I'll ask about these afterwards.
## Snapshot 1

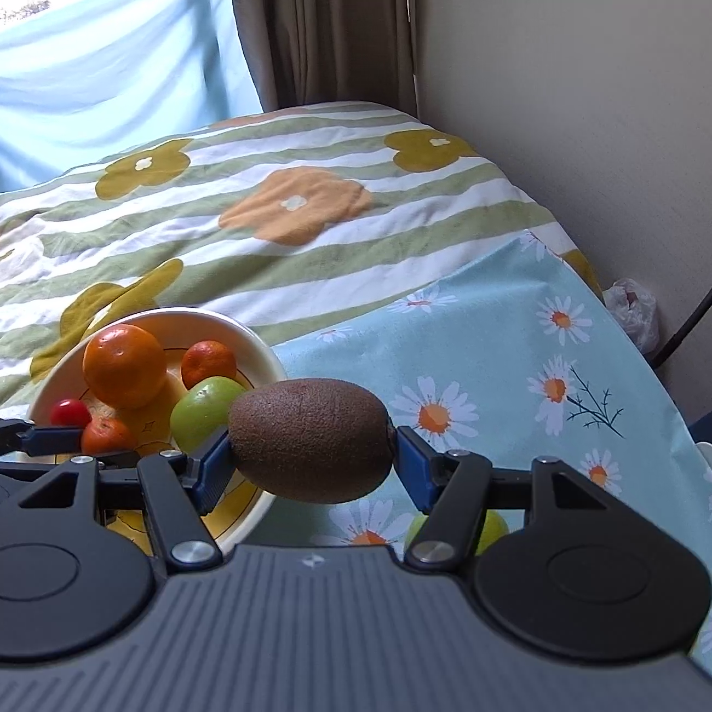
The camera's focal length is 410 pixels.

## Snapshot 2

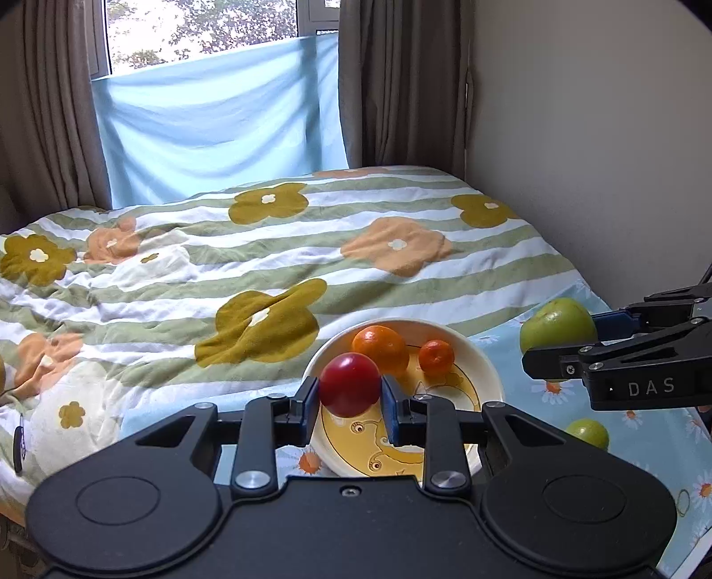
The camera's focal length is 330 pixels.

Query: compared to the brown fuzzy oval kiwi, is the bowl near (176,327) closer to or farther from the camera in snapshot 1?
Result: Farther.
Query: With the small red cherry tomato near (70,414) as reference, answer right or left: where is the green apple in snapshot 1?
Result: Right.
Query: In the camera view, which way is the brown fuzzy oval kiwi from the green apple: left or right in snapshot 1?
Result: Right.
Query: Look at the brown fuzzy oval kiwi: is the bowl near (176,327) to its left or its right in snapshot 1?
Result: Left.
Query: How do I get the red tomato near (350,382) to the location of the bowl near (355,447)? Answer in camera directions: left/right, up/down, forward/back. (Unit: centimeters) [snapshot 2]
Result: 0.4 cm to the right, 9.8 cm down, 15.4 cm forward.
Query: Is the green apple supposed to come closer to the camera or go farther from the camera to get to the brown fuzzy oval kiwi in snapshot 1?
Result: Closer.
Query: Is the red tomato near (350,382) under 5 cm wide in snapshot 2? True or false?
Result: True.
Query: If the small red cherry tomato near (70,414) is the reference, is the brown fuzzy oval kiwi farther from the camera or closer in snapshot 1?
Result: Closer.
